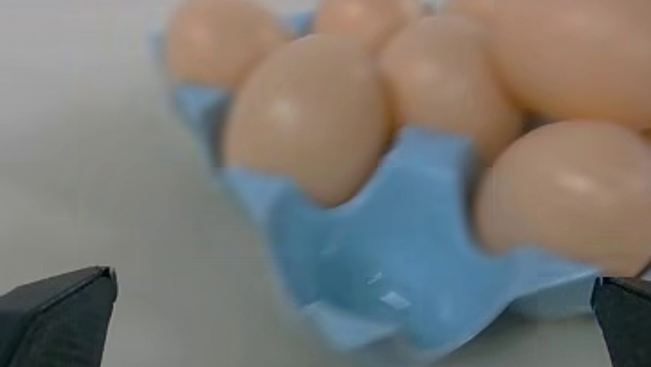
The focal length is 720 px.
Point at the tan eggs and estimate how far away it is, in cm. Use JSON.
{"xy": [310, 114], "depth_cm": 17.0}
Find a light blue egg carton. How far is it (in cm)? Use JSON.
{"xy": [382, 258], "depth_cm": 16.3}
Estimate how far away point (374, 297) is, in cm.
16.1
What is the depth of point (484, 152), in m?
0.176
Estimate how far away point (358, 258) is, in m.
0.163
